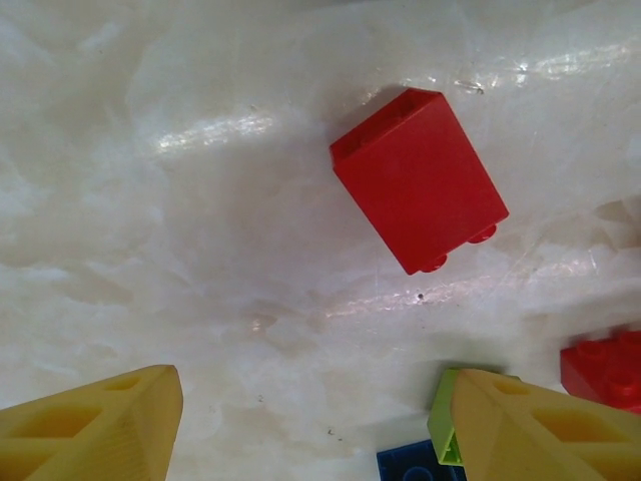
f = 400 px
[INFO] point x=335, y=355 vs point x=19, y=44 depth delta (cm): 5
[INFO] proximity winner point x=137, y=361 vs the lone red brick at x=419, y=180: lone red brick at x=419, y=180
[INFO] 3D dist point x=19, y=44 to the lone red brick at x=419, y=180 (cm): 12
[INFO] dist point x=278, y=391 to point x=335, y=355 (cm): 3
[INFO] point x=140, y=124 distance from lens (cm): 13
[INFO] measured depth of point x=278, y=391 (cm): 17
